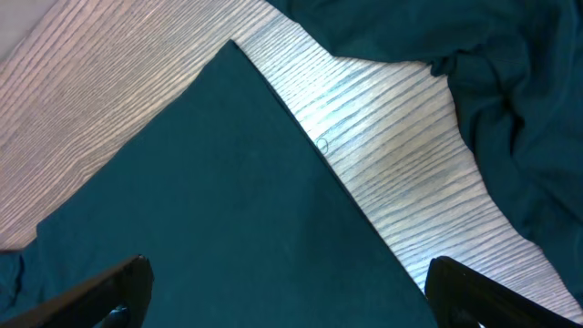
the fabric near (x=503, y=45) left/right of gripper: Right
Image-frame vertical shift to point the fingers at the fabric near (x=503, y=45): Up
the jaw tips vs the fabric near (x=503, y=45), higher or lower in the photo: Lower
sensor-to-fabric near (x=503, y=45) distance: 9 inches
